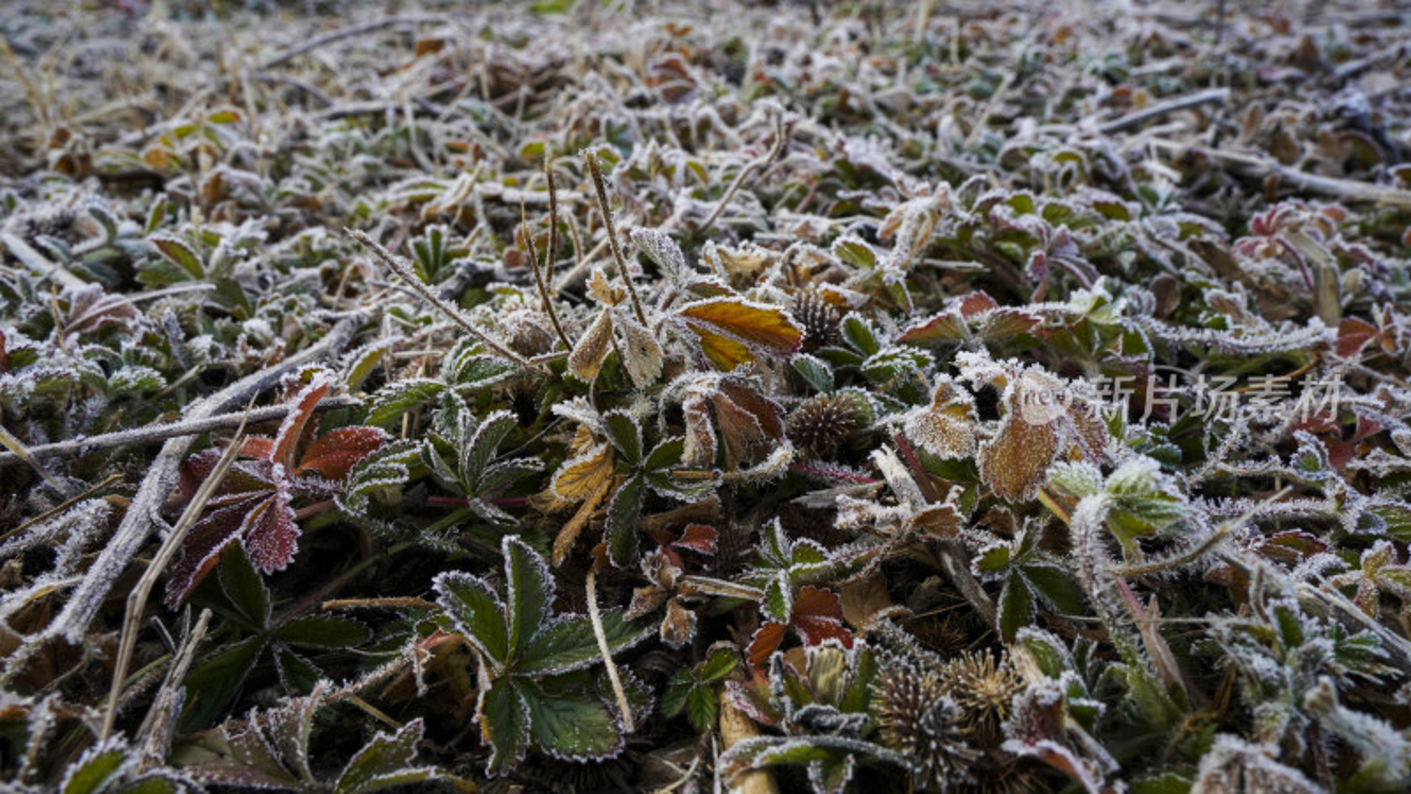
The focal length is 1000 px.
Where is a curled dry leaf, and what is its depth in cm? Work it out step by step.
Location: (1037, 434)
Edge pixels: (990, 487), (1073, 394)
Size in the image = sqrt((1073 - 990)^2 + (487 - 394)^2) = 125 px
Real size: about 2.7 cm
Distance from the camera = focal length * real size / size in the image = 1000 * 2.7 / 125 = 21.6 cm
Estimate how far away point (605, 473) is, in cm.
23.0
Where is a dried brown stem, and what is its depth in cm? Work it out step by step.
Location: (438, 299)
Edge pixels: (344, 228), (547, 373)
Size in the image = sqrt((547 - 344)^2 + (373 - 228)^2) = 249 px
Real size: about 5.6 cm
Distance from the camera = focal length * real size / size in the image = 1000 * 5.6 / 249 = 22.5 cm
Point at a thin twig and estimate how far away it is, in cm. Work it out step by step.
Location: (168, 477)
Edge pixels: (44, 632), (358, 314)
Size in the image = sqrt((358 - 44)^2 + (632 - 314)^2) = 447 px
Real size: about 9.9 cm
Distance from the camera = focal length * real size / size in the image = 1000 * 9.9 / 447 = 22.1 cm
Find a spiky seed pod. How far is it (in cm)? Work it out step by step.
Location: (983, 694)
Edge pixels: (977, 653), (990, 747)
Size in the image = sqrt((990 - 977)^2 + (747 - 653)^2) = 95 px
Real size: about 1.8 cm
Distance from the camera = focal length * real size / size in the image = 1000 * 1.8 / 95 = 18.9 cm
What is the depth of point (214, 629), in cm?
22.5
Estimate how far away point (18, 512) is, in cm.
23.8
